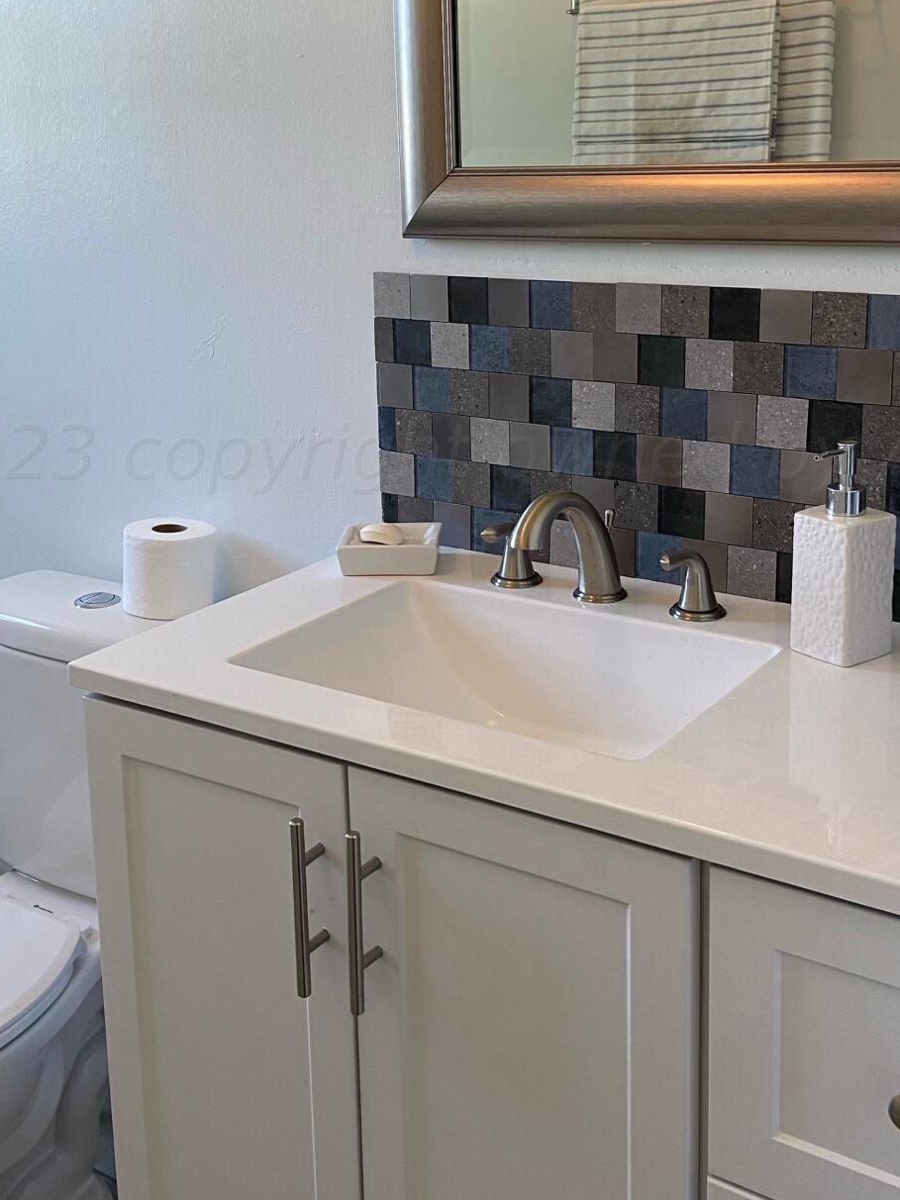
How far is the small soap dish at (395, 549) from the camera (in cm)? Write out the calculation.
Endpoints: (336, 549), (438, 549)
True span ≈ 11.0 cm
Span in the image = 438 − 336 = 102 px
Focal length ≈ 1490 px
Distance from the camera = focal length × true span / span in the image = 1490 × 11.0 / 102 = 160.7 cm
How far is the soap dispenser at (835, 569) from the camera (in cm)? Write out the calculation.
Endpoints: (848, 441), (838, 667)
True span ≈ 20.3 cm
Span in the image = √((848 − 838)² + (667 − 441)²) = 226 px
Distance from the camera = focal length × true span / span in the image = 1490 × 20.3 / 226 = 133.8 cm
